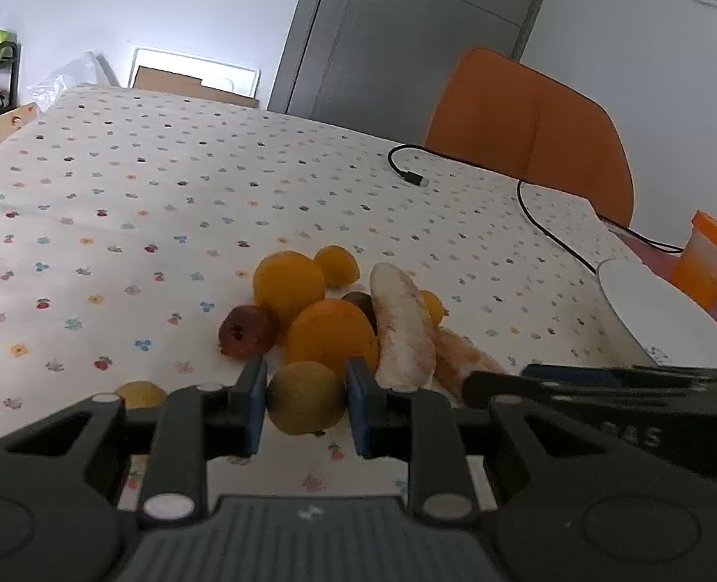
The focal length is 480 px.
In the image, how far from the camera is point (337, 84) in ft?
5.29

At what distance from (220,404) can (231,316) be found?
4.08 inches

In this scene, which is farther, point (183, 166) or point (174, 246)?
point (183, 166)

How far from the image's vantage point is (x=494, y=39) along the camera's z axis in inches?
63.07

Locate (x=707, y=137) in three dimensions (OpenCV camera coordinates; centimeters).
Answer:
(86.5, -34.6, 88.5)

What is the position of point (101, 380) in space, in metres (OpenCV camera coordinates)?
(-0.101, 0.038, 0.168)

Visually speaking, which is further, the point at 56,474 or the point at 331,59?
the point at 331,59

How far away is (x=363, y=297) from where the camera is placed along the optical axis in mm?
235

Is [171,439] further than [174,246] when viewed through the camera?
No

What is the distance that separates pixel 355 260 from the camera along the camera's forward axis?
28.0 cm

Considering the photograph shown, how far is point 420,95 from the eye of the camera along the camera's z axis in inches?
66.61

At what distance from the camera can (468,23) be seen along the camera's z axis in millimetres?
1547

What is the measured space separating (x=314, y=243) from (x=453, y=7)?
63.15 inches

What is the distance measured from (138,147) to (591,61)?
1.48m

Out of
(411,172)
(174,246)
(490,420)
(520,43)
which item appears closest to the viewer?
(490,420)

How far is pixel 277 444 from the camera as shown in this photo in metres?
0.18

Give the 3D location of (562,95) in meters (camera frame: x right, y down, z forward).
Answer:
(0.404, -0.367, 0.806)

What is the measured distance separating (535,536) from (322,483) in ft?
0.42

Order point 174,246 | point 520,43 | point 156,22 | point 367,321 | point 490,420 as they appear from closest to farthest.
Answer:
1. point 490,420
2. point 367,321
3. point 174,246
4. point 156,22
5. point 520,43

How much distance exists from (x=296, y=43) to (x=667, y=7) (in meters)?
1.24

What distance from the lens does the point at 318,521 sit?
0.06m

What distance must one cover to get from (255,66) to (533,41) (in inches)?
42.13

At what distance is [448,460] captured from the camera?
0.08 metres
